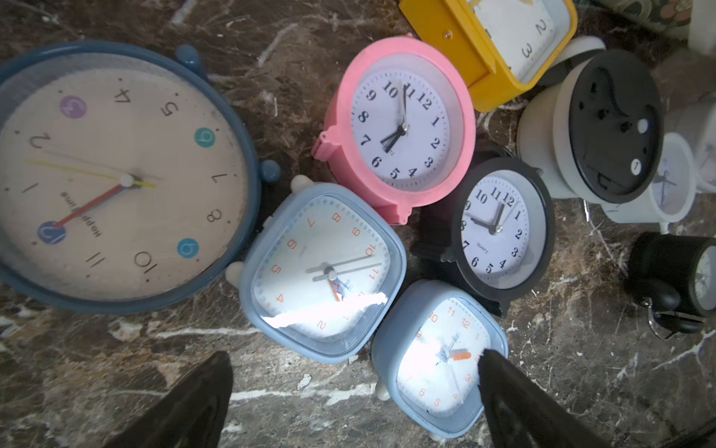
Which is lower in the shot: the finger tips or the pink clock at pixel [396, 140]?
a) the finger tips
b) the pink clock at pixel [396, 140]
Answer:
a)
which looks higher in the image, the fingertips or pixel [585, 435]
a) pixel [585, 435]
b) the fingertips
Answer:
b)
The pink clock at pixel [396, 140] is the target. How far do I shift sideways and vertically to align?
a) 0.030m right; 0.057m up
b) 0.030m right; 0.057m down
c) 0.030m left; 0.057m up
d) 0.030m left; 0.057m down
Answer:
a)
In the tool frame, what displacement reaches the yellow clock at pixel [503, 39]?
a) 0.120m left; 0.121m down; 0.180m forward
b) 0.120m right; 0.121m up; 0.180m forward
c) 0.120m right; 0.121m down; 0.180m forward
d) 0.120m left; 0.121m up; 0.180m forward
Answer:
b)
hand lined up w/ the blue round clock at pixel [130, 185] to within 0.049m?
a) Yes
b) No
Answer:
b)
